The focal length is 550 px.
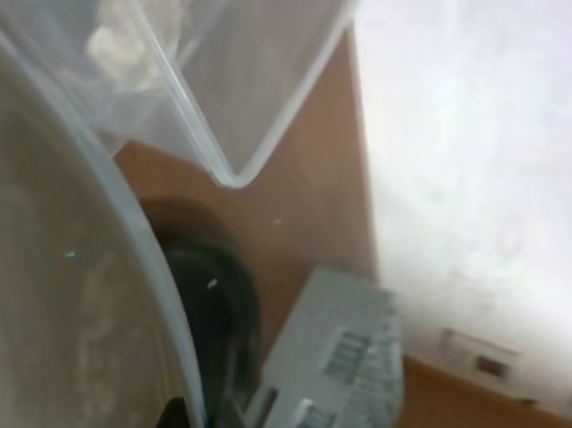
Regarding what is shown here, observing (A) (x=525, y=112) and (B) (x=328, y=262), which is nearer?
(A) (x=525, y=112)

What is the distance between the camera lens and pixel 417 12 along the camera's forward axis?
21.76 inches

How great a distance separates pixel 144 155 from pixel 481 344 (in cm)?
88.3

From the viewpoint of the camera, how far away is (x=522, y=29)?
1.722 ft

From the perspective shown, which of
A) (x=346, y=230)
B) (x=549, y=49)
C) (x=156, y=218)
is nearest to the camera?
(x=156, y=218)

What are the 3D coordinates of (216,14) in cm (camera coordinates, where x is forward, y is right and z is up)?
(32.6, -4.2, 11.9)

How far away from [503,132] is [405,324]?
597mm

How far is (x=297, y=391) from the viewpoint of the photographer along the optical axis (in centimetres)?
62.4

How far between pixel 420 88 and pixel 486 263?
1.103 ft

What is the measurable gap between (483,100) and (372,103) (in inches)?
5.00

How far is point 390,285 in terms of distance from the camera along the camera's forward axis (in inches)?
40.89

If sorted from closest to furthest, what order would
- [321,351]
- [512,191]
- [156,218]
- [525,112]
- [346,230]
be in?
[156,218], [525,112], [321,351], [512,191], [346,230]

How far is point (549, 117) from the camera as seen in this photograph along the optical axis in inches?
23.26

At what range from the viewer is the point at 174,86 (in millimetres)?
204

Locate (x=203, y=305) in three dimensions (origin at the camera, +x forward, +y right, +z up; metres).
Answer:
(0.466, -0.072, -0.079)

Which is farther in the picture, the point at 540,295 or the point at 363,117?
the point at 540,295

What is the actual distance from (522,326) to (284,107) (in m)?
0.81

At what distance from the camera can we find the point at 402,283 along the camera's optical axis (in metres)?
1.01

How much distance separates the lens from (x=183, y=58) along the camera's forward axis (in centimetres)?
31.2

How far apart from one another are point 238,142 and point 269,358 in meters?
0.44

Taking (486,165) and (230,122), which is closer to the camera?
(230,122)

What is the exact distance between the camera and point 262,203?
0.52 meters

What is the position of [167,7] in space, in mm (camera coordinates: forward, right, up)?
(275, -60, 105)
